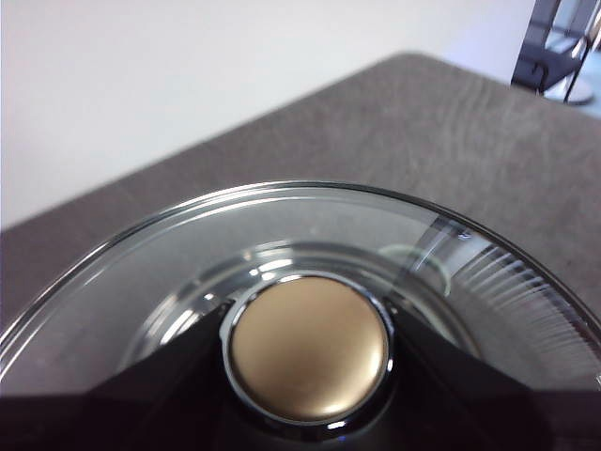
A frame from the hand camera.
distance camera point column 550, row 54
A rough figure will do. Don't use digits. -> One hundred sixty-five centimetres.
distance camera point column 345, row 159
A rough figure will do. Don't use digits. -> Sixty-seven centimetres.
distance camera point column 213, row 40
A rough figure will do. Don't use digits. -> Sixty-three centimetres.
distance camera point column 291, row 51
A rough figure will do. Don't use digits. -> Seventy-four centimetres.
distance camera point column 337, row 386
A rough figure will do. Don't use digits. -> Nine centimetres.
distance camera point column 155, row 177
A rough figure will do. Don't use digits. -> Sixty-four centimetres.
